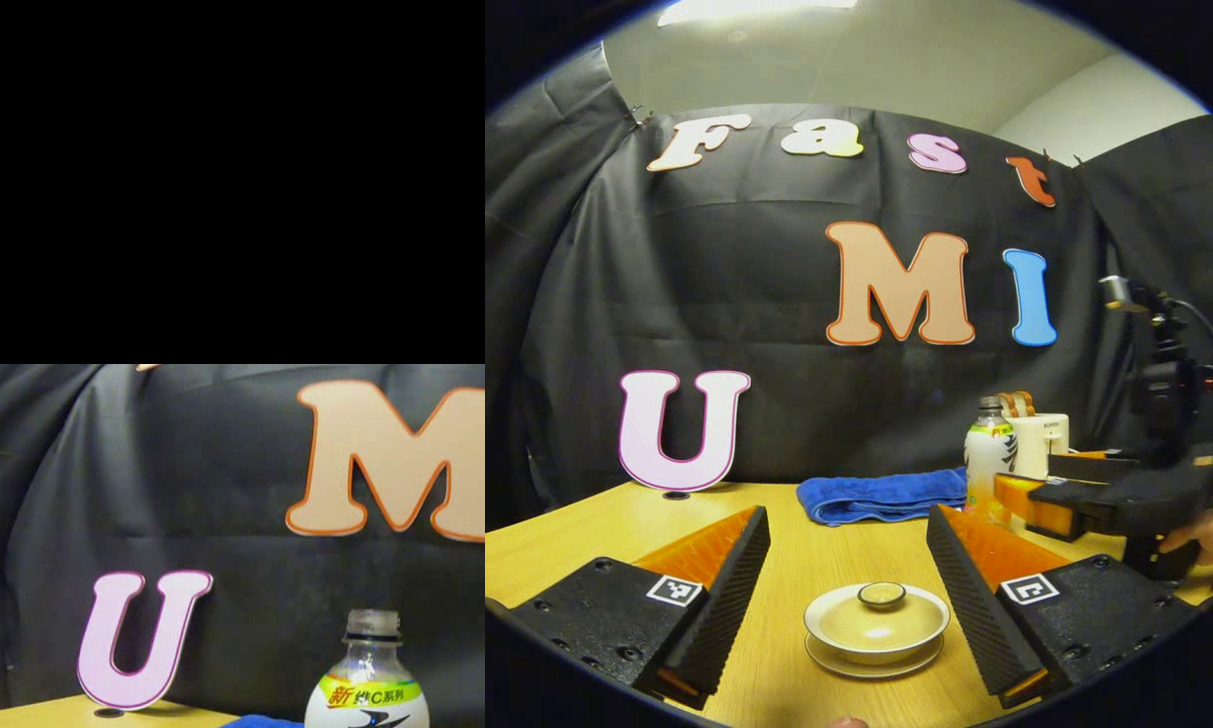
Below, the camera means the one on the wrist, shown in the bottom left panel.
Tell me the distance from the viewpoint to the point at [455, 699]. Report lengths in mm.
Depth: 445 millimeters.
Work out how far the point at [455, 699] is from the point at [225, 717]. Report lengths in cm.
The distance is about 41.6 centimeters.
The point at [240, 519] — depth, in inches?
I'd say 26.9 inches.
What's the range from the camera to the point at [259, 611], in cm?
64.0 centimeters from the camera.
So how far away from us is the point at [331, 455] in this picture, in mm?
Roughly 636 millimeters from the viewpoint.
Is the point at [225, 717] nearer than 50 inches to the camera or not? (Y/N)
Y
